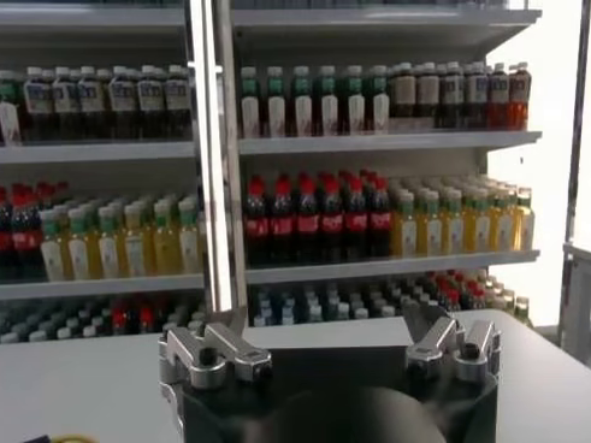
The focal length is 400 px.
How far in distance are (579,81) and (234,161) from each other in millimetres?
941

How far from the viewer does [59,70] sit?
42.71 inches

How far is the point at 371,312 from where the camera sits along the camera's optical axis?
1216mm

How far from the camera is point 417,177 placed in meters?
1.405

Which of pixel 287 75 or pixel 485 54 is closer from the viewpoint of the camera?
pixel 287 75

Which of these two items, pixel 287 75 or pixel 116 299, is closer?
pixel 287 75

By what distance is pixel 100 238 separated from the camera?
1.102m

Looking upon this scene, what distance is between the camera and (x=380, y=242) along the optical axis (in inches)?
45.30

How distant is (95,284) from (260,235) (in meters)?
0.457

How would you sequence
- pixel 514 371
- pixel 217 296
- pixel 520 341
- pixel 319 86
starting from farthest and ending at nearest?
pixel 319 86, pixel 217 296, pixel 520 341, pixel 514 371

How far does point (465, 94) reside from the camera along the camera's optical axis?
113.3cm

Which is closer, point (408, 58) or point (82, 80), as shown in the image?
point (82, 80)

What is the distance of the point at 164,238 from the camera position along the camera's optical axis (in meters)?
1.117

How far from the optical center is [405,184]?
1.288 meters

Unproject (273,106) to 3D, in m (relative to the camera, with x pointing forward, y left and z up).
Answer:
(1.105, 0.058, 0.315)

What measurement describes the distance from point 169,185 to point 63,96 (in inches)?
17.06

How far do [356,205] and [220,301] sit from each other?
0.452 m

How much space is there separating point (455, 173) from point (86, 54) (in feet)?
4.337

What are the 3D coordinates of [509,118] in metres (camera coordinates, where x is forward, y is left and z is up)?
(1.150, -0.637, 0.306)

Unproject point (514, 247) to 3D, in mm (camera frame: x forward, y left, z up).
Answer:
(1166, -662, -78)

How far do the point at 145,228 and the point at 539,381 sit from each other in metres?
0.990

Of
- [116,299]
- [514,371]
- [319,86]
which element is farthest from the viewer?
[116,299]

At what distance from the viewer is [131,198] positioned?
1403mm
